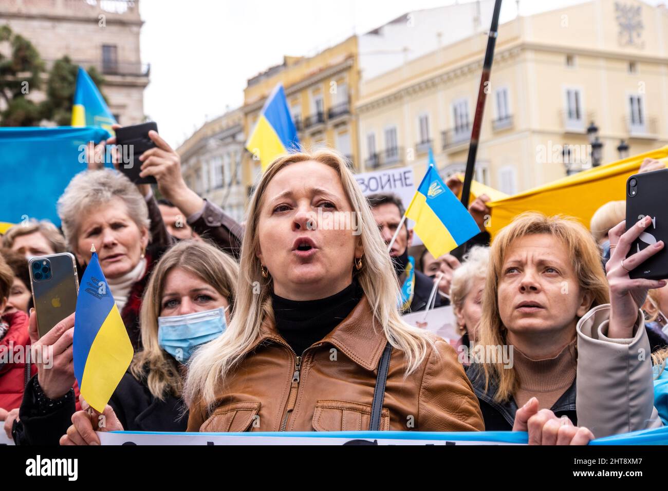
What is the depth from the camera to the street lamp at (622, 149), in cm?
1322.7
